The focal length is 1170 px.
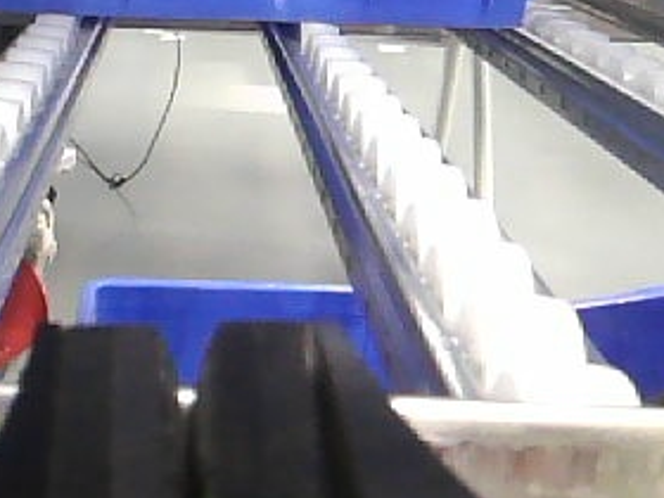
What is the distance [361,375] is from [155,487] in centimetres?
2.5

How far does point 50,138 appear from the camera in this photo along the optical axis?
1.579 ft

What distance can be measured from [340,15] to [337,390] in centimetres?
59.0

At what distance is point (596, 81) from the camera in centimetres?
59.0

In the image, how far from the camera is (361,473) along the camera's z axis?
8.9 centimetres

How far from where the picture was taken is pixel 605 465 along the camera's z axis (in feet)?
0.632

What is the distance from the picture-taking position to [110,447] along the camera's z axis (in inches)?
3.51

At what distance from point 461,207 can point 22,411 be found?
0.906 feet

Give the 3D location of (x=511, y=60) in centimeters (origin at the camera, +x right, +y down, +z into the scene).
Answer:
(10.9, -11.6, 73.0)

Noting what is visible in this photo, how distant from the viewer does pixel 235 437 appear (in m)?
0.095

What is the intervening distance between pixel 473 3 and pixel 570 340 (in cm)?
41.8

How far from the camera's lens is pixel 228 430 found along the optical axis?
0.096m

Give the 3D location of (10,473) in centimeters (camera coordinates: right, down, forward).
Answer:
(-2.4, 1.7, 8.8)

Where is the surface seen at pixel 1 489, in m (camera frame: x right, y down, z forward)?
(-0.024, 0.018, 0.087)

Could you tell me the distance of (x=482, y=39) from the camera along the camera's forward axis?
30.05 inches

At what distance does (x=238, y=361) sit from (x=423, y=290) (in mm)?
239

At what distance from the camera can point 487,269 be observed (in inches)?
12.69
